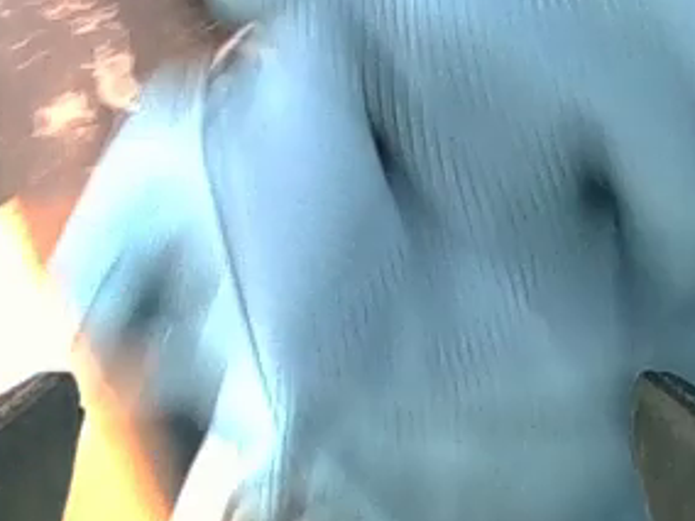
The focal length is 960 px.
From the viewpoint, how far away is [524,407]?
146mm

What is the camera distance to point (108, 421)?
1.226ft

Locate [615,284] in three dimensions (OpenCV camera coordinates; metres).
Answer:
(0.039, 0.004, 0.138)

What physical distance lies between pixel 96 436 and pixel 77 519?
0.03 metres

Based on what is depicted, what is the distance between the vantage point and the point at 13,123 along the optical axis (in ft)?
1.40

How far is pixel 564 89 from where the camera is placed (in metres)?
0.13

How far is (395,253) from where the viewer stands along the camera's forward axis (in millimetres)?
143

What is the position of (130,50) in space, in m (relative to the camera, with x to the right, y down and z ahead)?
(-0.087, -0.084, 0.385)

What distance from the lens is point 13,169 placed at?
431mm

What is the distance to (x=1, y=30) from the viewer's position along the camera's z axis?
42.1cm

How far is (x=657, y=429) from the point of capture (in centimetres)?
13.4

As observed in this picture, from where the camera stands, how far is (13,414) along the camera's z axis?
0.396ft

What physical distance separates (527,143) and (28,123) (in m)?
0.34

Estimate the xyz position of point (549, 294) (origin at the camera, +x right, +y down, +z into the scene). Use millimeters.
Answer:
(29, 5, 139)
